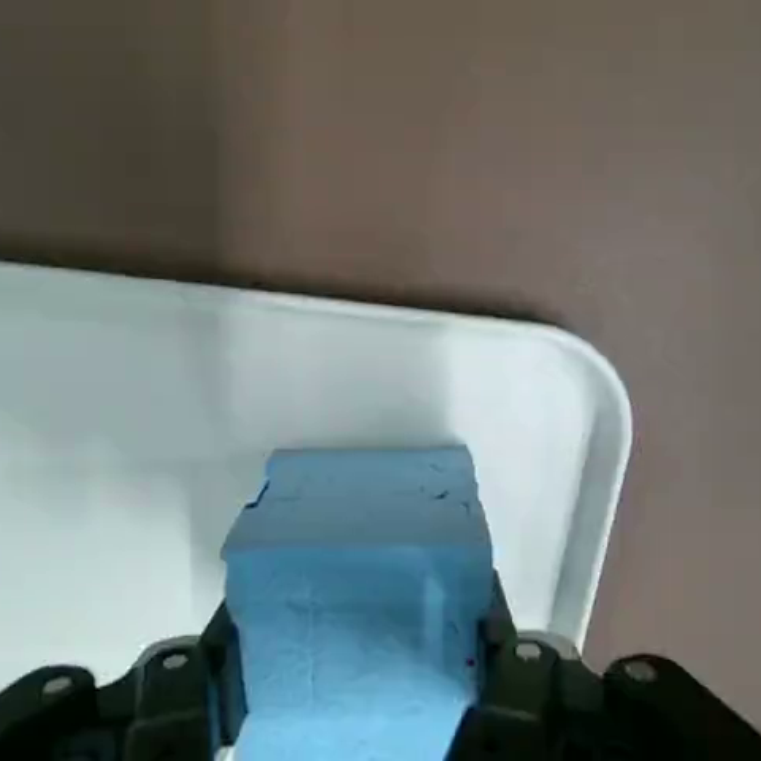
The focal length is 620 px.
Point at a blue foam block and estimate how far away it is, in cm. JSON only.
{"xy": [362, 547], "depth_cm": 12.8}
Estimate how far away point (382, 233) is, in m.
0.16
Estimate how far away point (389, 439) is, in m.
0.17
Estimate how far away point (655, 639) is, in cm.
20.0
